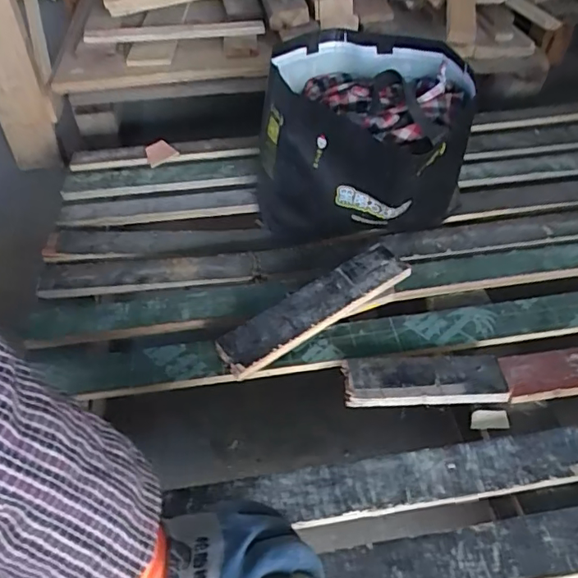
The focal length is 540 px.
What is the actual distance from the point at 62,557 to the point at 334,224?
1.738ft

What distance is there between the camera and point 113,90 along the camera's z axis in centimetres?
100.1

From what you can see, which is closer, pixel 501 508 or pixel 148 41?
pixel 501 508

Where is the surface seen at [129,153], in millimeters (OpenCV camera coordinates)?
(-274, -231, 918)

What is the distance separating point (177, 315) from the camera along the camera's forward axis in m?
0.673

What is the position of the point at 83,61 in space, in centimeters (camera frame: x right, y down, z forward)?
(-41.3, -45.6, 107.5)

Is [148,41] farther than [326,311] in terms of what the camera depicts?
Yes

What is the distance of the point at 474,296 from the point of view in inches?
26.52

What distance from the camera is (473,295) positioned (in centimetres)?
67.5

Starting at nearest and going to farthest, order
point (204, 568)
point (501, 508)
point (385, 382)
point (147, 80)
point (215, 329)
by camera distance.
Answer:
1. point (204, 568)
2. point (501, 508)
3. point (385, 382)
4. point (215, 329)
5. point (147, 80)

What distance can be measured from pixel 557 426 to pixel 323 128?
42.0 cm

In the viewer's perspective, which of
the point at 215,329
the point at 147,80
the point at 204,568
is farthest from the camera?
the point at 147,80

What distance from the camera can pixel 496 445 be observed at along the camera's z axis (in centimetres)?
53.7

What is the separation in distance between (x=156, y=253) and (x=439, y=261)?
1.297 ft

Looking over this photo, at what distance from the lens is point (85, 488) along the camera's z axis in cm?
31.1

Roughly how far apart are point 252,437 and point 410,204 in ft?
1.185

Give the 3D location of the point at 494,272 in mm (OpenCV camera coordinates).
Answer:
(265, -22, 691)

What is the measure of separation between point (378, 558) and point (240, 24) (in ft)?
3.104

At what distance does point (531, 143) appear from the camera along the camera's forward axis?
84.9cm

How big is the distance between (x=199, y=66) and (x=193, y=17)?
16.6 centimetres

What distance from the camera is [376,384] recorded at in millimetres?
578

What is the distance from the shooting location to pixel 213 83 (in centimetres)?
104.3

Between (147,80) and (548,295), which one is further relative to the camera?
(147,80)
